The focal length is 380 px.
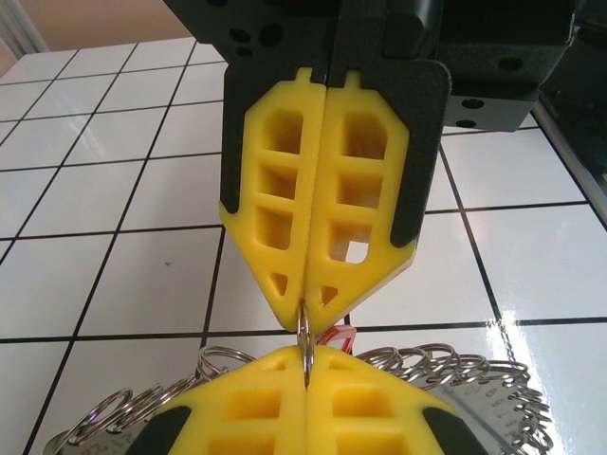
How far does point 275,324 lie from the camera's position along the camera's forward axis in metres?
0.263

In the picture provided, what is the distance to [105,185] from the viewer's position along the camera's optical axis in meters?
0.380

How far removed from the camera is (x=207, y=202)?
0.347 meters

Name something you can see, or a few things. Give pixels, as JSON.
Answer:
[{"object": "small silvery ring", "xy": [303, 334]}, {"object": "keyring", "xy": [455, 374]}]

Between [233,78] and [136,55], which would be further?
[136,55]

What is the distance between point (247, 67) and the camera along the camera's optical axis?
0.299 feet

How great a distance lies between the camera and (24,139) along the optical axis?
451mm

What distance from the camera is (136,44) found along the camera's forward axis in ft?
1.947

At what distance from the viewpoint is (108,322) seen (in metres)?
0.278

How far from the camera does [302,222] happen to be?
0.304 feet

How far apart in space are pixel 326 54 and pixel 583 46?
364 millimetres

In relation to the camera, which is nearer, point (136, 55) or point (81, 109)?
point (81, 109)

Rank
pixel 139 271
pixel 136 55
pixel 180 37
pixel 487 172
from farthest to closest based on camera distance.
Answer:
1. pixel 180 37
2. pixel 136 55
3. pixel 487 172
4. pixel 139 271

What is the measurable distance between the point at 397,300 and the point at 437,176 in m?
0.132

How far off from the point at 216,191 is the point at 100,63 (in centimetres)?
37.7

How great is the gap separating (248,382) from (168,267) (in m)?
0.251

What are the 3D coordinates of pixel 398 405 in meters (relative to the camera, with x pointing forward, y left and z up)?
(0.066, -0.017, -0.031)

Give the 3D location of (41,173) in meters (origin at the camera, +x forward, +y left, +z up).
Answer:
(0.404, 0.284, 0.061)
